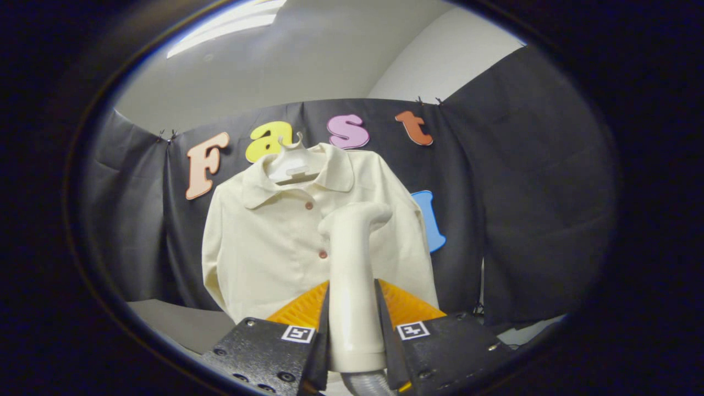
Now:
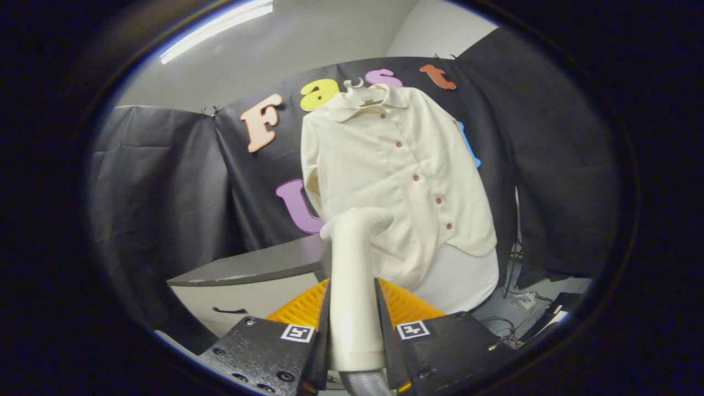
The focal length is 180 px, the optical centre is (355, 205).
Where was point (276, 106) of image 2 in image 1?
[221, 149]
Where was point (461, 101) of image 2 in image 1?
[435, 160]
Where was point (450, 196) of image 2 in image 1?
hidden
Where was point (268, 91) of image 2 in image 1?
[222, 126]
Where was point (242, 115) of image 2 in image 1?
[189, 151]
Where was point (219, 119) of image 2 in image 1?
[172, 146]
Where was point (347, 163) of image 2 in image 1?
[250, 272]
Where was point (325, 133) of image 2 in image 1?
[231, 222]
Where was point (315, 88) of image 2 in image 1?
[267, 132]
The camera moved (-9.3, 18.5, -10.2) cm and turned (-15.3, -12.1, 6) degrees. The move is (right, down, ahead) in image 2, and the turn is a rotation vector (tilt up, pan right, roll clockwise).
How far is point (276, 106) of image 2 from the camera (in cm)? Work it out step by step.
Same point in image 1: (221, 149)
Lens distortion: too large to triangulate
Estimated depth ~ 76.1 cm
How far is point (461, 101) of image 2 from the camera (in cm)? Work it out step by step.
Same point in image 1: (435, 160)
Lens distortion: too large to triangulate
Estimated depth ~ 74.4 cm
